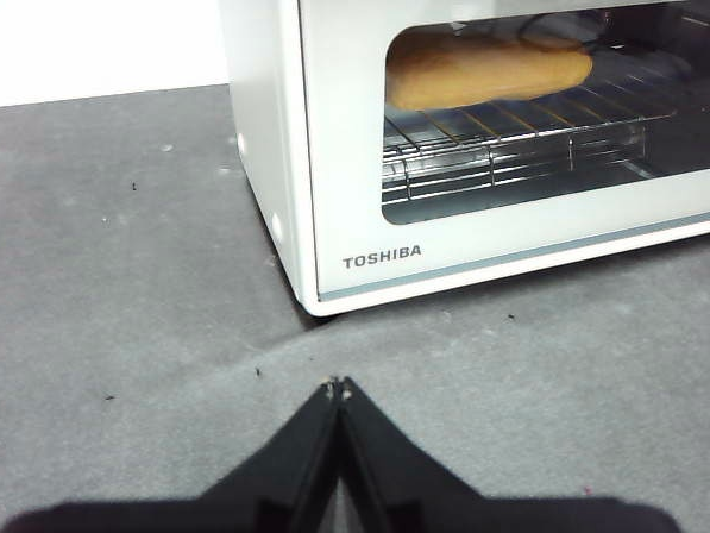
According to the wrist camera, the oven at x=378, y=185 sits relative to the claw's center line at 1.1 inches up.
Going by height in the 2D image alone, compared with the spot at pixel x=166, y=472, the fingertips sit higher.
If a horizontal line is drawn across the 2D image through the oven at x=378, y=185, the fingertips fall below it.
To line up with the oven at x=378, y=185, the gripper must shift right.
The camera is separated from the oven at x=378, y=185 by 9.6 inches.
